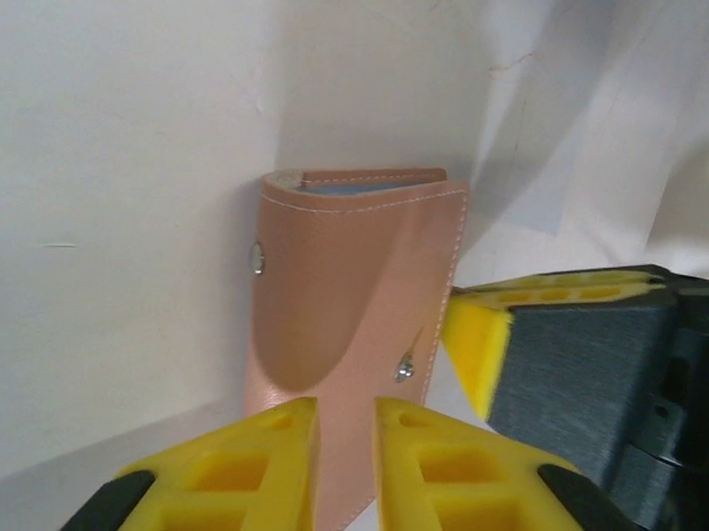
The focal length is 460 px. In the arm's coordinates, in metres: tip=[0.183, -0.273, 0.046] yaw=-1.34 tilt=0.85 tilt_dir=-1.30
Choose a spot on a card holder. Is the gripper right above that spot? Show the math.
Card holder: pixel (349, 308)
Spot straight below the gripper: (303, 393)
Gap right in the picture: about 0.014 m
Gap up in the picture: about 0.015 m
Picture right, in the arm's axes = (cos(yaw), sin(yaw)) = (cos(-1.34), sin(-1.34)) = (0.229, -0.973)
Picture up, in the arm's axes = (-sin(yaw), cos(yaw)) = (0.973, 0.229)
Move = gap right * picture right + gap up * picture up = 0.014 * (0.229, -0.973) + 0.015 * (0.973, 0.229) = (0.018, -0.010) m
Goal = tip + move = (0.183, -0.273) + (0.018, -0.010) = (0.201, -0.283) m
Length of the move = sqrt(0.018^2 + (-0.010)^2) = 0.021 m
Lined up (within 0.02 m)? 0.021 >= 0.02, so no
